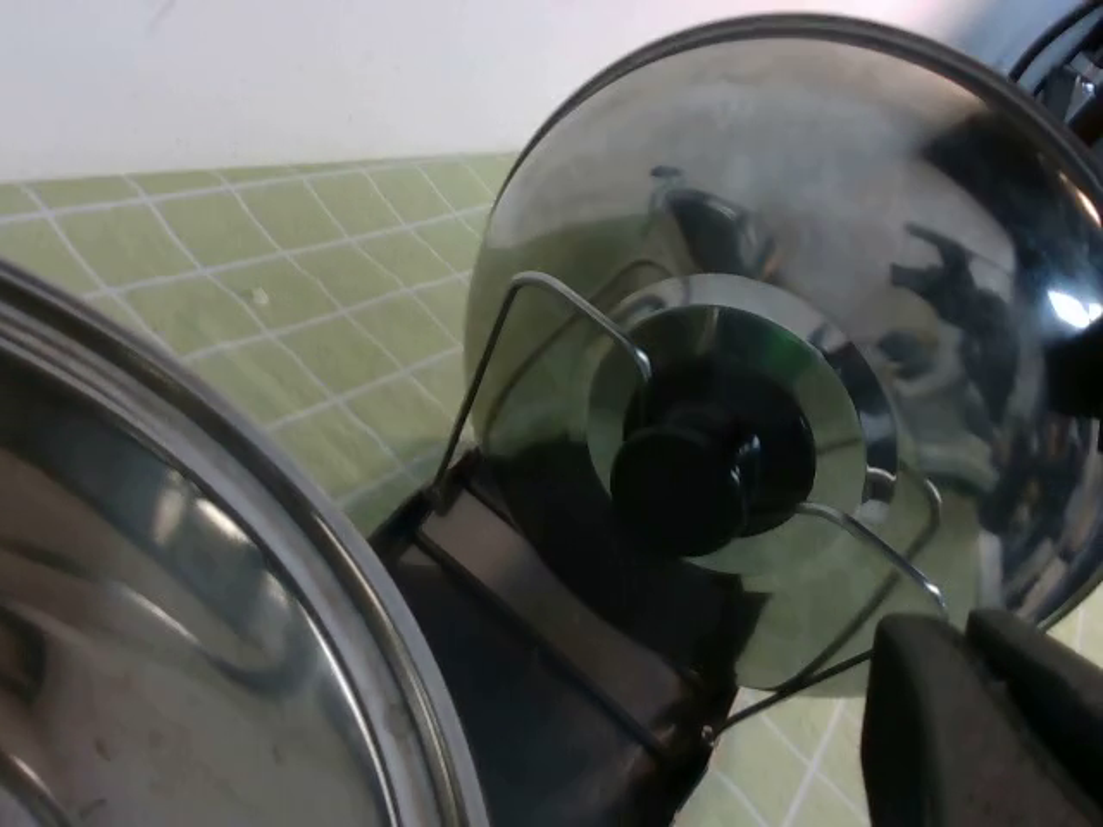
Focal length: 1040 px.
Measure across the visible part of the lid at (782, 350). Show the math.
True size ≈ 16.9 cm
Edge pixels: (466, 350), (1048, 350)
Apparent size = 1048 - 466 = 582 px
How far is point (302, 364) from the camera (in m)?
0.440
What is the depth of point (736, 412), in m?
0.269
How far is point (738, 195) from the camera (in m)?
0.261
